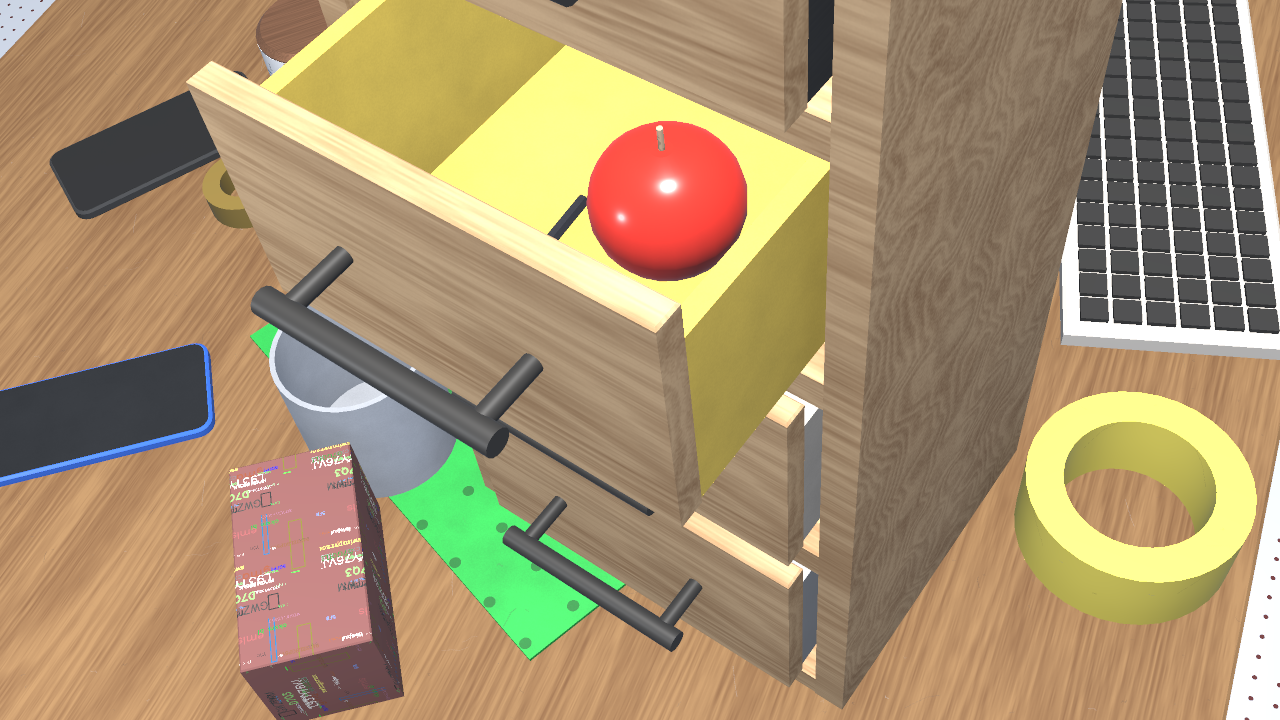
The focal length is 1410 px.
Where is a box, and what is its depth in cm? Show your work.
Pixel: (312, 585)
Opposite edges: (236, 592), (387, 573)
Apparent size = √((387 − 236)² + (592 − 573)²) = 152 px
Real size ≈ 8.4 cm
Distance = focal length × real size ÷ apparent size = 1410 × 8.4 ÷ 152 = 77.9 cm
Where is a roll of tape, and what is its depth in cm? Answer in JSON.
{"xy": [1154, 453], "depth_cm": 76.8}
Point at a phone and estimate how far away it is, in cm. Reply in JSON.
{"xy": [134, 156], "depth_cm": 99.8}
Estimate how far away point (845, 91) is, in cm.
38.6
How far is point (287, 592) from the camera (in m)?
0.710
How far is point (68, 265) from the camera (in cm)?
95.3
